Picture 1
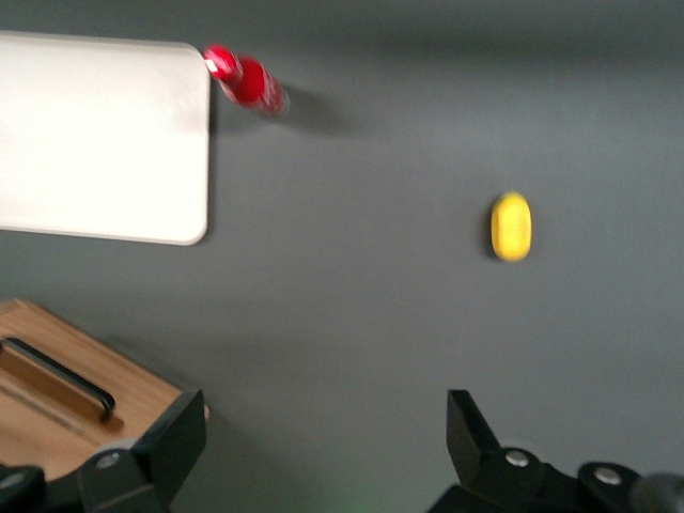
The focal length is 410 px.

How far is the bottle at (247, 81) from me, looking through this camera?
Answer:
43cm
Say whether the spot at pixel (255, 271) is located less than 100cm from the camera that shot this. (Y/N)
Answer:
Y
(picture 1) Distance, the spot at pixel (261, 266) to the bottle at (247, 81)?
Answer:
26cm
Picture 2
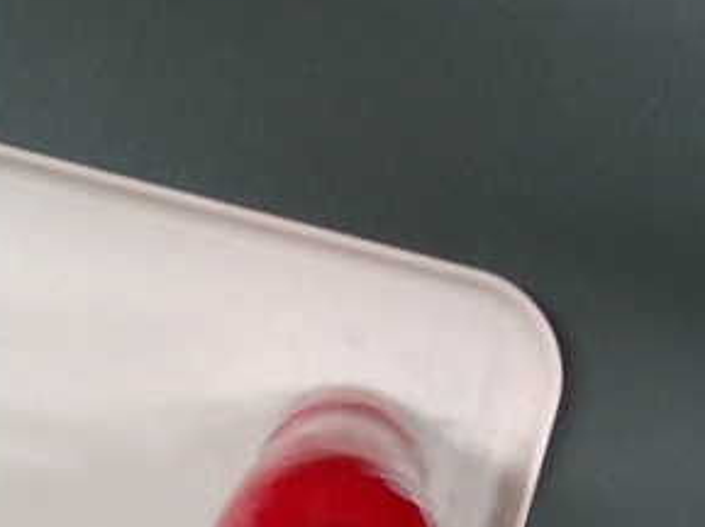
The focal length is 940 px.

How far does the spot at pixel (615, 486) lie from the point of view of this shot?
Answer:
30cm
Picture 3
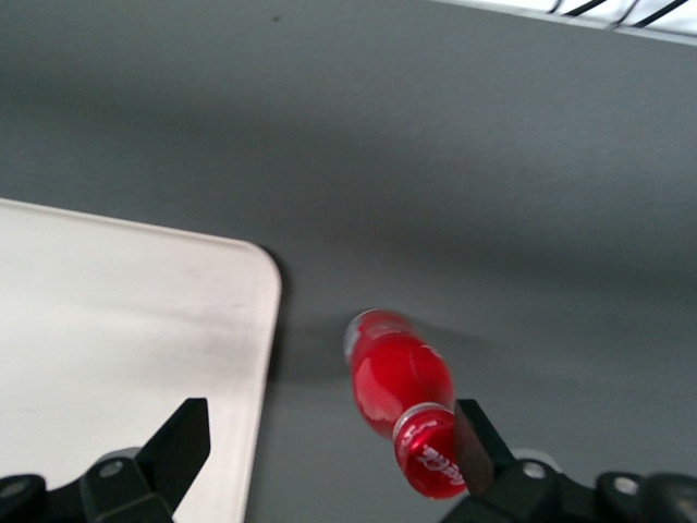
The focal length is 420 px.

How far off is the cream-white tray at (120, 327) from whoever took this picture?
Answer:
32cm
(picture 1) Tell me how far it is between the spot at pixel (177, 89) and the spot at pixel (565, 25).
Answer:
52cm
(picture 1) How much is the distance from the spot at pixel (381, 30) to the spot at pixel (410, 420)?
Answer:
56cm
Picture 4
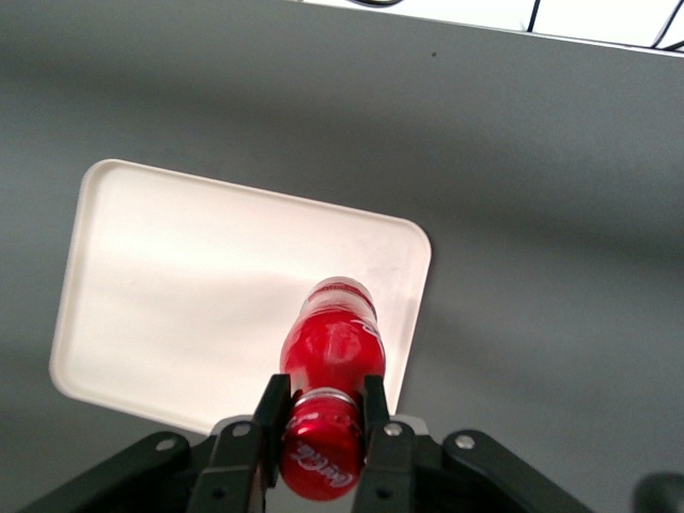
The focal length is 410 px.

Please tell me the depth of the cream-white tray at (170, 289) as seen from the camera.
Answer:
44cm
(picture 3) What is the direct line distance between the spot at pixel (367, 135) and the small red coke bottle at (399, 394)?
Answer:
20cm
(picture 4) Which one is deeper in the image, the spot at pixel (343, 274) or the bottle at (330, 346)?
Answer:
The spot at pixel (343, 274)
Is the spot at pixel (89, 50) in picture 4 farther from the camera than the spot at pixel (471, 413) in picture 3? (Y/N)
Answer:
Y
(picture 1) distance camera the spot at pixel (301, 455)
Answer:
64cm
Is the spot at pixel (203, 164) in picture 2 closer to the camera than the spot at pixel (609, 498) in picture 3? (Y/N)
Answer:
N
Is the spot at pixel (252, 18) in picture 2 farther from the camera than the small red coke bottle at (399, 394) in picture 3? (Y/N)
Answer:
Y
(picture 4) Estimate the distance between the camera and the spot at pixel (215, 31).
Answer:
42cm
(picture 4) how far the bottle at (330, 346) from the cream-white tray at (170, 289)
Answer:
33cm
